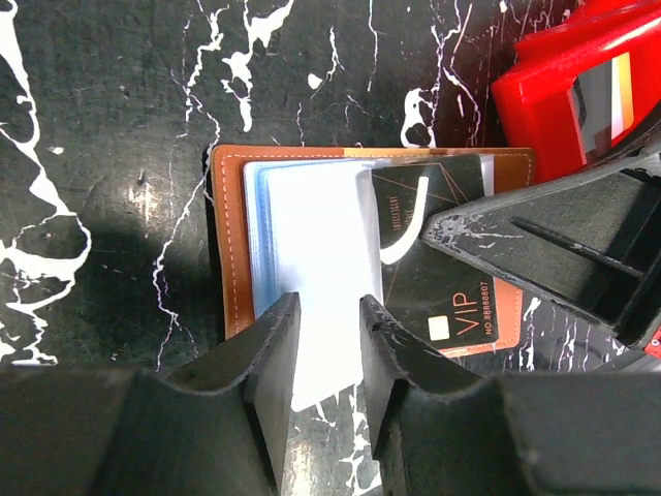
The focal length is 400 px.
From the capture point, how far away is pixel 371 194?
0.166 meters

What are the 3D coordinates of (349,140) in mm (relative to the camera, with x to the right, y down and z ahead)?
(7, -48, 171)

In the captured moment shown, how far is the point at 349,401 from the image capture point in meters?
0.192

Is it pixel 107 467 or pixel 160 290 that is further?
pixel 160 290

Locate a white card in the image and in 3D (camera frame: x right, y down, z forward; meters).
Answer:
(320, 226), at (-0.004, -0.010, 0.155)

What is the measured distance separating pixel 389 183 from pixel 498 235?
0.049 metres

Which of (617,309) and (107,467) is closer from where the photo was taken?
(107,467)

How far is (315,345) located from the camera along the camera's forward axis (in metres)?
0.164

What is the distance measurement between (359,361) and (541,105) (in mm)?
145

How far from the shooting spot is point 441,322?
181 millimetres

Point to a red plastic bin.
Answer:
(578, 94)

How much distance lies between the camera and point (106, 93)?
118 mm

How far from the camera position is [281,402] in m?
0.115

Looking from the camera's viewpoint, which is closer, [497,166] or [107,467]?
[107,467]

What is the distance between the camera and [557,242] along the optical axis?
15.9cm

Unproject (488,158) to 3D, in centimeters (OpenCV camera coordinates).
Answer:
(7.1, -4.2, 18.2)

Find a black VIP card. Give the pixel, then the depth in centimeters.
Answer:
(454, 300), 18.1 centimeters

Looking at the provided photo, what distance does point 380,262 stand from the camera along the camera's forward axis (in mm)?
171

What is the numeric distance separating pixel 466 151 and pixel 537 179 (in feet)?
0.139

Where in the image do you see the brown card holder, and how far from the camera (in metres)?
(230, 239), 0.143 metres

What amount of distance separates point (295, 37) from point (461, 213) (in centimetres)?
9.5
